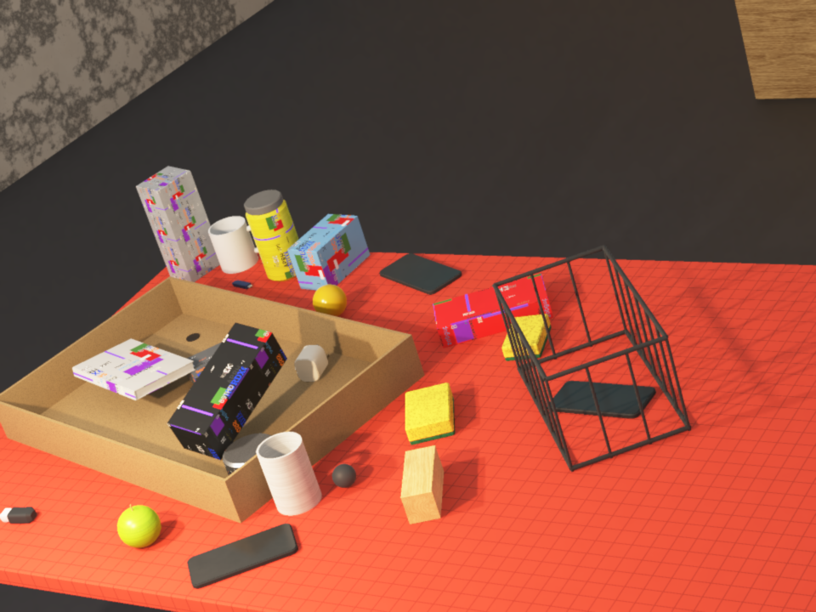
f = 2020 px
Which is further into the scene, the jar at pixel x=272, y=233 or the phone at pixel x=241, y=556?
the jar

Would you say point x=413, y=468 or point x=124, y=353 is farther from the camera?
point x=124, y=353

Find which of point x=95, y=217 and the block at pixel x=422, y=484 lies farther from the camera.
point x=95, y=217

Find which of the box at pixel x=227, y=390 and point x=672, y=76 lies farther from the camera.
point x=672, y=76

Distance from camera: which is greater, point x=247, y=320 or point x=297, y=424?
point x=247, y=320

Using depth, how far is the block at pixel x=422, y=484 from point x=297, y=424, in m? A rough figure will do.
0.3 m

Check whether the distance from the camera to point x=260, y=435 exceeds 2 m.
yes

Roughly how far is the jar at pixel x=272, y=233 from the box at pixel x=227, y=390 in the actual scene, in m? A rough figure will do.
0.5 m

